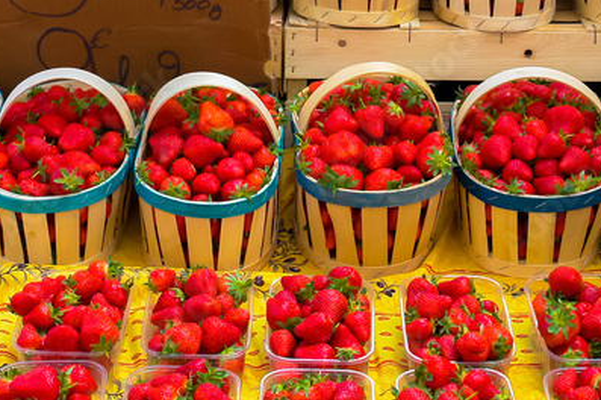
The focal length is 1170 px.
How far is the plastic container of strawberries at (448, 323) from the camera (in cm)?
210.9
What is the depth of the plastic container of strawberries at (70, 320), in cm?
193.6
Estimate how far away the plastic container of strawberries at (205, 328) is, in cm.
195.4
